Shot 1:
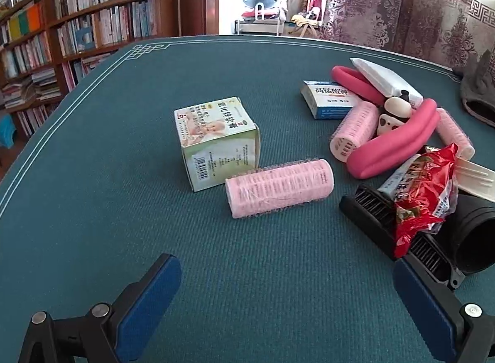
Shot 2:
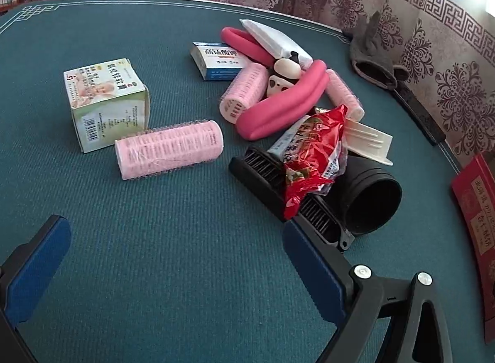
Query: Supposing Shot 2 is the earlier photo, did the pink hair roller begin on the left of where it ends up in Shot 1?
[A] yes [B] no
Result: [A] yes
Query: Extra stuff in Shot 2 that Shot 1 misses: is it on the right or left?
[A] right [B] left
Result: [A] right
